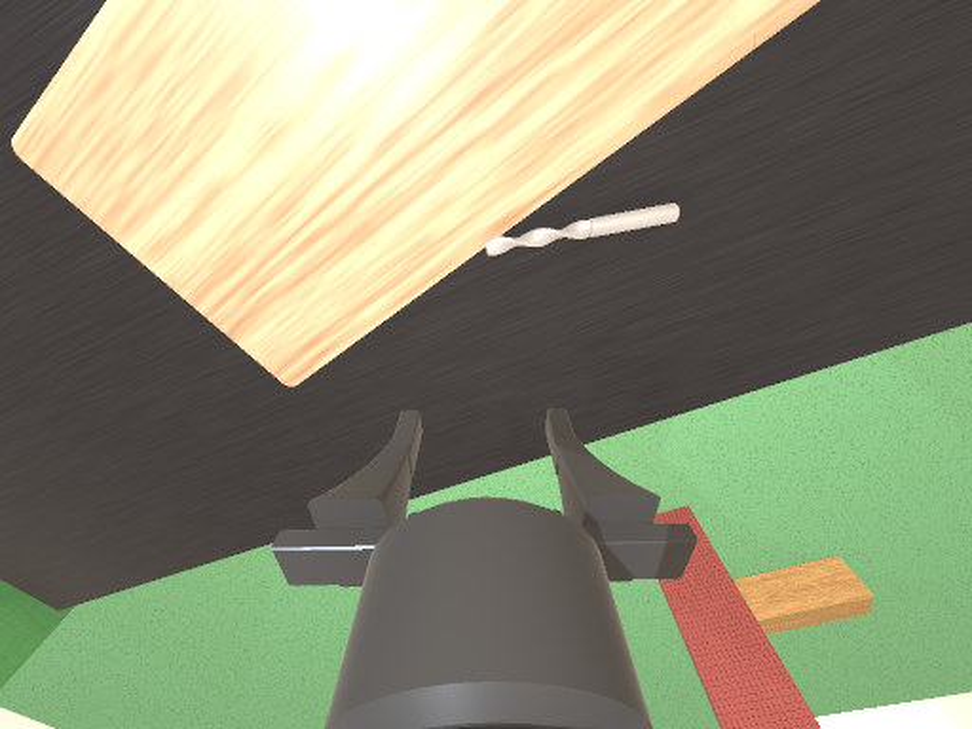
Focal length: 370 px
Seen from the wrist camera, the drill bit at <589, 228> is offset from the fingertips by 70 millimeters to the right.
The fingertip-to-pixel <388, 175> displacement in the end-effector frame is 58 millimeters to the left, 84 millimeters up and 139 millimeters forward.
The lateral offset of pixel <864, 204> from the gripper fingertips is 253 millimeters to the right.
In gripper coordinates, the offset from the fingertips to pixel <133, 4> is 180 millimeters to the left, 163 millimeters up and 140 millimeters forward.
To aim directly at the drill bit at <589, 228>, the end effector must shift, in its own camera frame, up.
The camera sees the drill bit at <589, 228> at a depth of 241 millimeters.
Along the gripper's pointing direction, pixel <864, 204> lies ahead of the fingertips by 140 millimeters.
